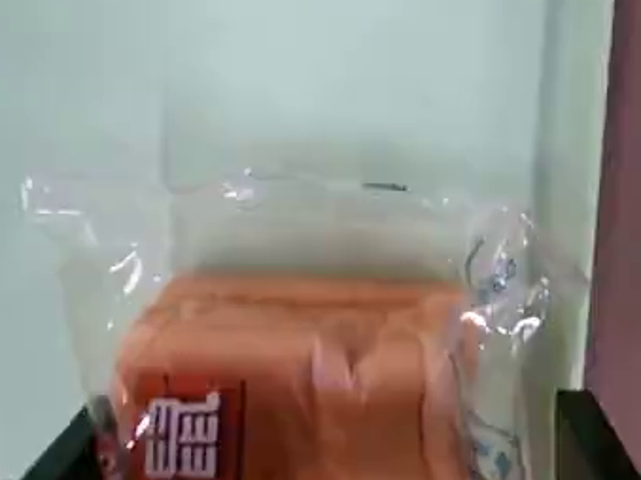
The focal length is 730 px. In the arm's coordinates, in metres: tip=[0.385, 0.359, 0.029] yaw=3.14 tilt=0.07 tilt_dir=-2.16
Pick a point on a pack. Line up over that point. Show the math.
Pack: at (312, 422)
Where the gripper would land: (349, 397)
Error right in the image ~ -0.006 m
Error up in the image ~ 0.006 m (measured parallel to the ground, though from here the point appears below the landing spot)
Image right, in the arm's axes = (cos(yaw), sin(yaw)) = (cos(3.14), sin(3.14)) = (-1.000, 0.002)
Image up, in the arm's axes = (-sin(yaw), cos(yaw)) = (-0.002, -1.000)
Move = error right * image right + error up * image up = -0.006 * (-1.000, 0.002) + 0.006 * (-0.002, -1.000) = (0.006, -0.006) m
New position = tip + move = (0.385, 0.359) + (0.006, -0.006) = (0.391, 0.353) m
Length of the move = sqrt(0.006**2 + (-0.006)**2) = 0.008 m
Lined up already (within 0.02 m)? 0.008 < 0.02, so yes
